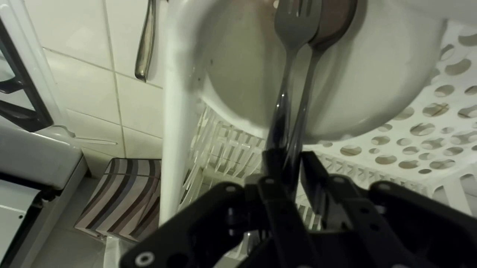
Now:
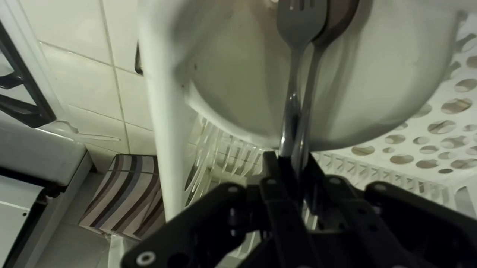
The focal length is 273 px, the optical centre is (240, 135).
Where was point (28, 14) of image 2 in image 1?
[33, 21]
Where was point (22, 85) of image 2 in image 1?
[22, 90]
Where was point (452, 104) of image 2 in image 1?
[432, 108]
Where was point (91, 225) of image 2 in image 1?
[87, 226]
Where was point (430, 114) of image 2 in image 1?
[412, 117]
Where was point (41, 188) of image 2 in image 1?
[38, 191]
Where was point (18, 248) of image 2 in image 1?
[14, 251]
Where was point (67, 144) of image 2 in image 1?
[63, 148]
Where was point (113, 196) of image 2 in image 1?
[109, 199]
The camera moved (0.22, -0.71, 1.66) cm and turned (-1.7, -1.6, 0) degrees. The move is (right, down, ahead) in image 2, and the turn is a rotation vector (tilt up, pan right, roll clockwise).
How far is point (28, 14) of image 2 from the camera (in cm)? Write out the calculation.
Match in image 1: (33, 21)
Lens distortion: small
With the camera's turn undone = (33, 21) rotated by (1.7, 1.6, 0) degrees = (42, 14)
Shift in x = 42 - 28 = 14 px
Pixels from centre = 42 - 240 = -198 px
Depth = (focal length * move right - pixels from centre * move ahead) / shift = (273 * 0.22 - (-198) * 1.66) / 14 = (60.06 - (-328.68)) / 14 = 388.74 / 14 = 27.8 cm
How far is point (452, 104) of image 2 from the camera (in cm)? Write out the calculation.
Match in image 1: (432, 108)
Lens distortion: small
With the camera's turn undone = (432, 108) rotated by (1.7, 1.6, 0) degrees = (444, 99)
Shift in x = 444 - 452 = -8 px, too small to triangulate
Depth by eye ≈ 23.4 cm
